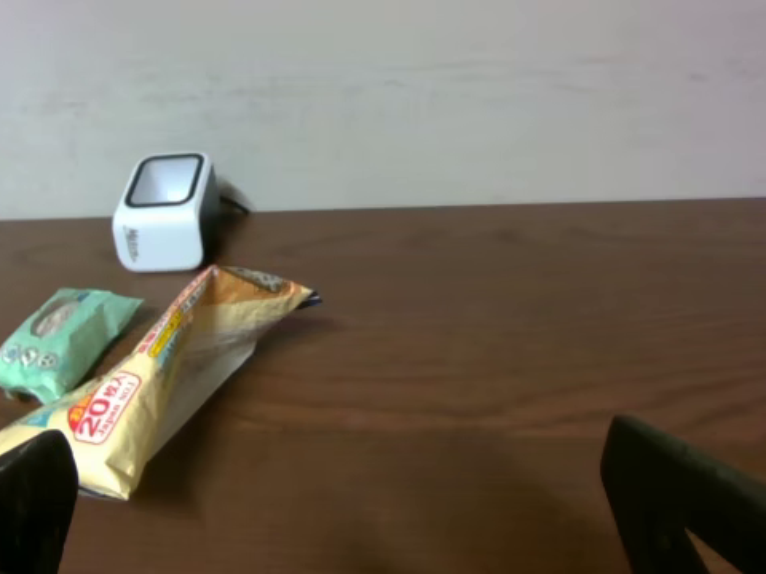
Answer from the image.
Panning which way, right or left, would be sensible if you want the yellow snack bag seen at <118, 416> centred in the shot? left
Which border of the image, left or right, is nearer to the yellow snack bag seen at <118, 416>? left
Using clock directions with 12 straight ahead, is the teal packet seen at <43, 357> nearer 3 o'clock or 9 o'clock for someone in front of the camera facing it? 3 o'clock
